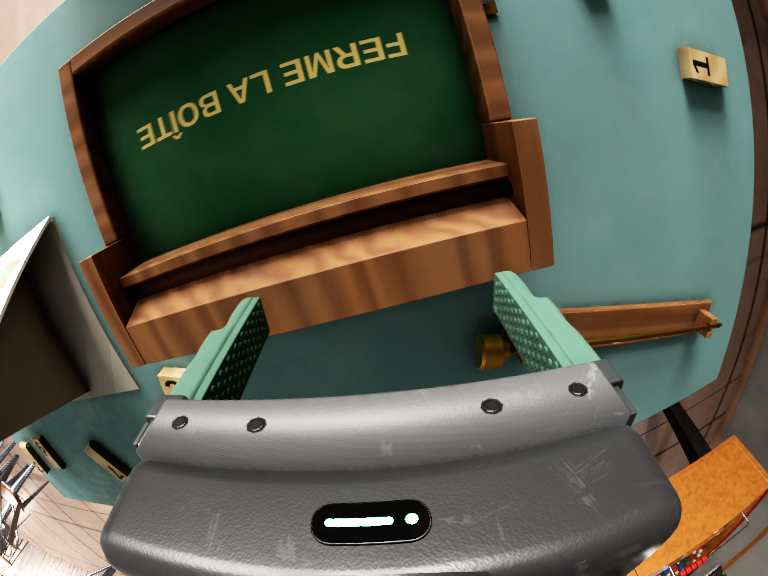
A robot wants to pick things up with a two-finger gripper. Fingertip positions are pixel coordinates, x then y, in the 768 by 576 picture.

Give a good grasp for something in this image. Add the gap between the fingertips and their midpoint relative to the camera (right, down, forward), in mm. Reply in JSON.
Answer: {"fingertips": [[457, 339], [505, 336]], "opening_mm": 40, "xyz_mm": [77, 40, 268]}

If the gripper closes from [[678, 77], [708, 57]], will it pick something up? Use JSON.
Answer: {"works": false, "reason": "finger_hits_object"}

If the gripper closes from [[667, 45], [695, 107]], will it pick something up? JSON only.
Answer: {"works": false, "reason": "slips"}

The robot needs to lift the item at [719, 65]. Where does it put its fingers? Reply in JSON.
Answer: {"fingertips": [[697, 43], [704, 93]]}

